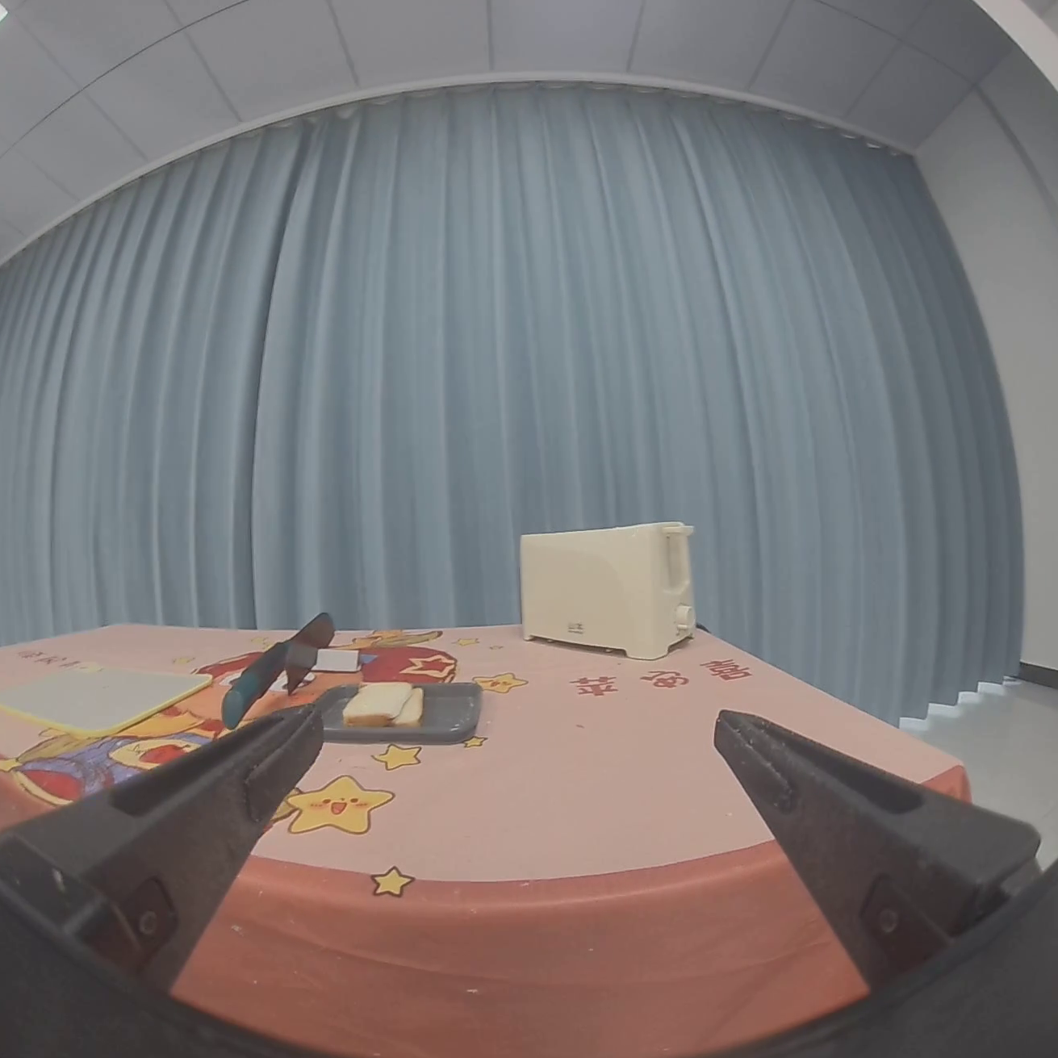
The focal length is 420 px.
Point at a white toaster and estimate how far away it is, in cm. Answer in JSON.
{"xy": [616, 588], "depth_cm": 48.9}
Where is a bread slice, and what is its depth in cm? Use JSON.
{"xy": [379, 700], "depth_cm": 32.9}
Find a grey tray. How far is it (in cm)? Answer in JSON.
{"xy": [449, 717], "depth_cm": 33.0}
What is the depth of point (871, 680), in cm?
119.0
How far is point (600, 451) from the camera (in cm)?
123.0
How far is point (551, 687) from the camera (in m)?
0.402
